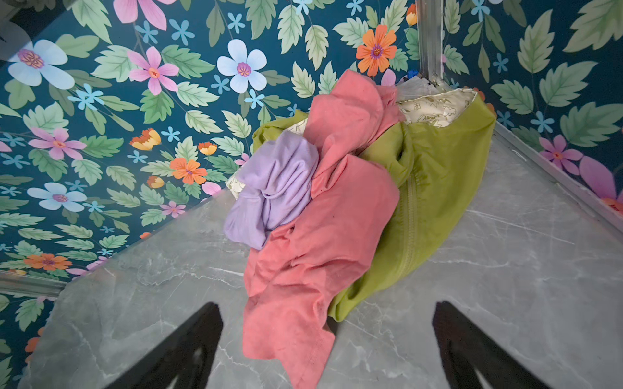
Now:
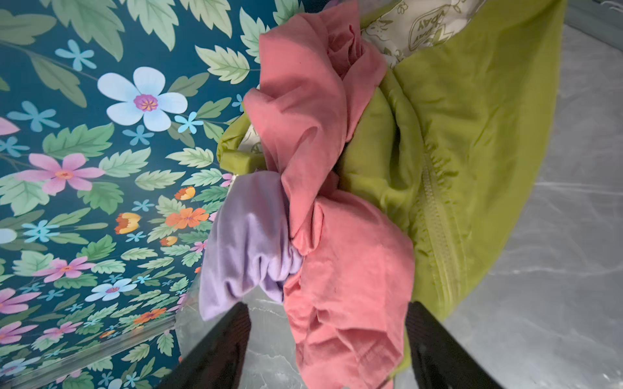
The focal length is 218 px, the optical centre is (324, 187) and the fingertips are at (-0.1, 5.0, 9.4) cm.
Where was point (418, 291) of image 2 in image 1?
[386, 243]
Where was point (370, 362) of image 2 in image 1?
[339, 276]
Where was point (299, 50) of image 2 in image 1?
[367, 83]
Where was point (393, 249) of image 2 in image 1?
[389, 186]
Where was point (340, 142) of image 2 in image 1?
[372, 134]
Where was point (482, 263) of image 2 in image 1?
[430, 243]
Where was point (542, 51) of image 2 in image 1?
[480, 145]
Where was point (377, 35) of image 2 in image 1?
[401, 109]
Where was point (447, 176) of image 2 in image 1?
[422, 185]
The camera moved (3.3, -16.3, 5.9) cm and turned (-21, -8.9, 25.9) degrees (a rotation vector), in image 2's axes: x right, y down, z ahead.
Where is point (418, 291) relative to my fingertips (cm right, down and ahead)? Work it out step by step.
In image 1: (386, 243)
Lens distortion: small
With the camera's turn undone = (386, 243) rotated by (21, 8.9, -25.9) degrees = (425, 123)
Parallax in y = 123 - 291 = -168 px
Pixels from centre = 123 - 187 = -64 px
Depth = (focal length × move down - pixels from centre × move ahead) / parallax = (218 × (-16.3) - (-64) × 5.9) / (-168) = (-3553.4 - (-377.6)) / (-168) = -3175.8 / (-168) = 18.9 cm
Right of the camera ≈ 8.1 cm
Down from the camera ≈ 8.4 cm
Offset = (right, down, depth) - fingertips = (8.1, 8.4, 18.9) - (-0.1, 5.0, 9.4) = (8.2, 3.4, 9.5) cm
Between the fingers? no
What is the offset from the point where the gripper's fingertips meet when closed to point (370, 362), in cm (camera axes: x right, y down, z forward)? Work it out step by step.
In image 1: (339, 276)
Lens distortion: small
With the camera's turn undone = (339, 276) rotated by (21, 8.9, -25.9) degrees = (390, 173)
Parallax in y = 173 - 362 = -189 px
Pixels from centre = 173 - 187 = -14 px
Depth = (focal length × move down - pixels from centre × move ahead) / parallax = (218 × (-16.3) - (-14) × 5.9) / (-189) = (-3553.4 - (-82.6)) / (-189) = -3470.8 / (-189) = 18.4 cm
Right of the camera ≈ 3.8 cm
Down from the camera ≈ 13.9 cm
Offset = (right, down, depth) - fingertips = (3.8, 13.9, 18.4) - (-0.1, 5.0, 9.4) = (3.9, 8.9, 9.0) cm
Between the fingers? no
